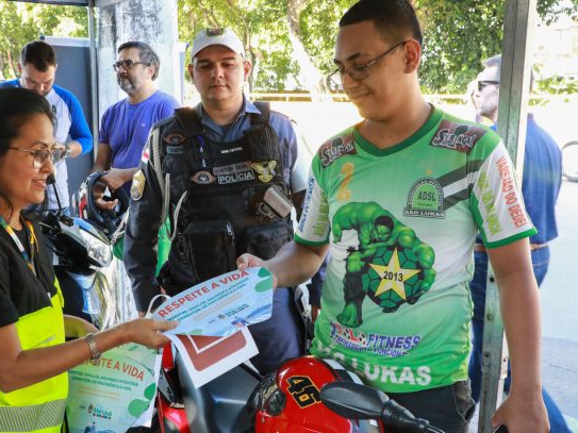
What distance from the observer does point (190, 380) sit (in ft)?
6.08

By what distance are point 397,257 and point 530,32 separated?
40.5 inches

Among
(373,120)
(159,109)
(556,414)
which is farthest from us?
(159,109)

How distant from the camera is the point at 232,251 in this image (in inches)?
99.3

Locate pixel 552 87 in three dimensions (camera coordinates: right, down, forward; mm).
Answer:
(3933, -1923, 9546)

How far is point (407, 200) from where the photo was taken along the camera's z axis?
161 cm

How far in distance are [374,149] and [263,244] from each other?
0.96 metres

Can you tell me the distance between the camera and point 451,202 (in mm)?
1585

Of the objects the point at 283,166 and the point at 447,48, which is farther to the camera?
the point at 447,48

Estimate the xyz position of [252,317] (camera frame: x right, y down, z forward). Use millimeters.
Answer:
(-93, 259, 1593)

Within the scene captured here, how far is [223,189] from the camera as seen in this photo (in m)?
2.55

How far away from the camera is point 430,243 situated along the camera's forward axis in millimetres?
1578

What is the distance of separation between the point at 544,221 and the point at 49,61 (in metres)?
3.45

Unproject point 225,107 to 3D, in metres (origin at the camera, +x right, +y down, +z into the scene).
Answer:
(-0.27, -0.47, 2.67)

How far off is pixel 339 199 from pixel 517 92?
0.85 m

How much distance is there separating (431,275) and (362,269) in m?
0.18

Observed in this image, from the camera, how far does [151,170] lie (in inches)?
108

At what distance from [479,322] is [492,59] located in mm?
1620

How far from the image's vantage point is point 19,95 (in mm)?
1668

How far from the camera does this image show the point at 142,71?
4.41 metres

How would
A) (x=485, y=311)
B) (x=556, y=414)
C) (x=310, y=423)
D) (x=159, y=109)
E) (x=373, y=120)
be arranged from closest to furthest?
(x=310, y=423) → (x=373, y=120) → (x=485, y=311) → (x=556, y=414) → (x=159, y=109)

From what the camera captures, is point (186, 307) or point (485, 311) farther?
point (485, 311)

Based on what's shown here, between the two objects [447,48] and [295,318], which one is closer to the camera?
[295,318]
